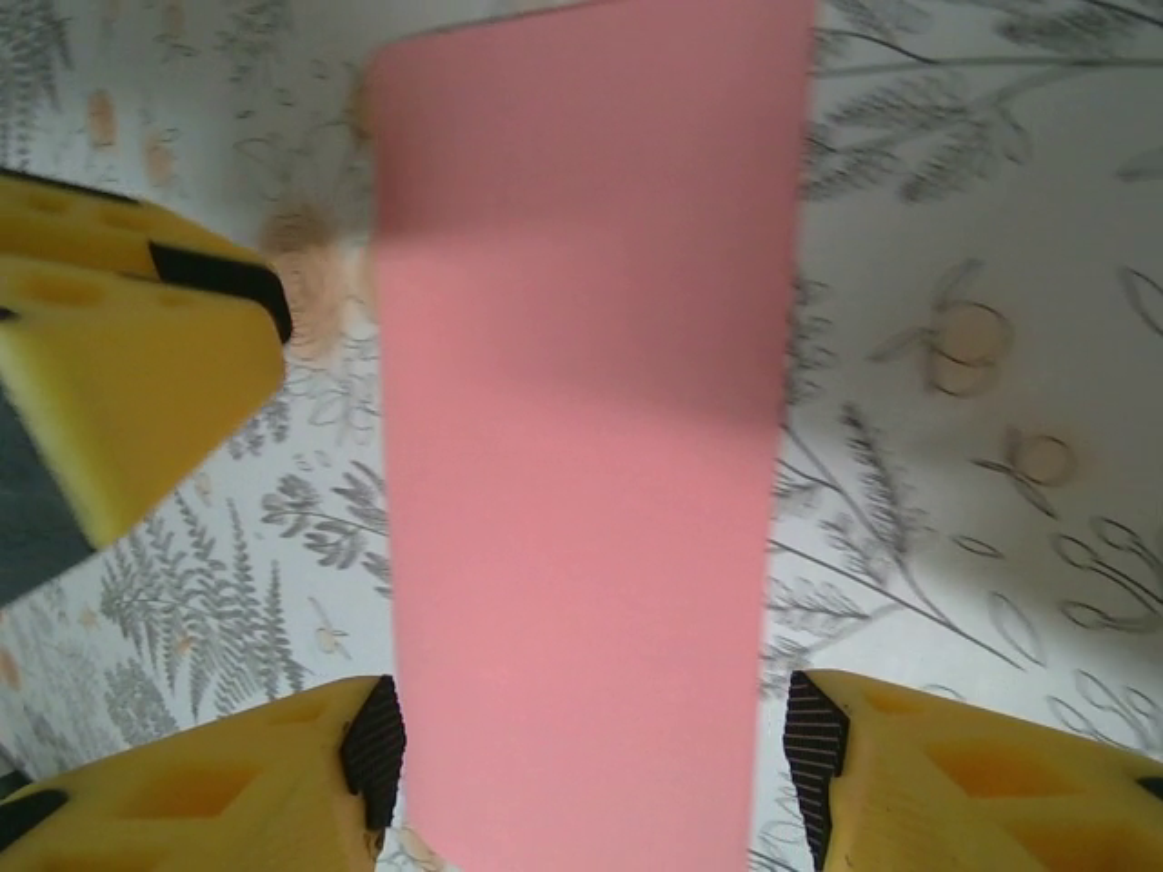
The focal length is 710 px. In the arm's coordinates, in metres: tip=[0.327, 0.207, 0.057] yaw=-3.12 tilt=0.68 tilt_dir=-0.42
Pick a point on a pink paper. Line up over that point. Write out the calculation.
Pink paper: pixel (587, 164)
Spot straight below the gripper: (739, 593)
Error right in the picture ≈ -0.029 m
Error up in the picture ≈ 0.079 m
Picture right, in the arm's axes = (cos(yaw), sin(yaw)) = (cos(-3.12), sin(-3.12)) = (-1.000, -0.022)
Picture up, in the arm's axes = (-sin(yaw), cos(yaw)) = (0.022, -1.000)
Move = error right * picture right + error up * picture up = -0.029 * (-1.000, -0.022) + 0.079 * (0.022, -1.000) = (0.031, -0.078) m
Target = tip + move = (0.327, 0.207) + (0.031, -0.078) = (0.358, 0.129) m
Distance to move = sqrt(0.031^2 + (-0.078)^2) = 0.084 m
Lined up to begin with (within 0.02 m)? 0.084 >= 0.02, so no
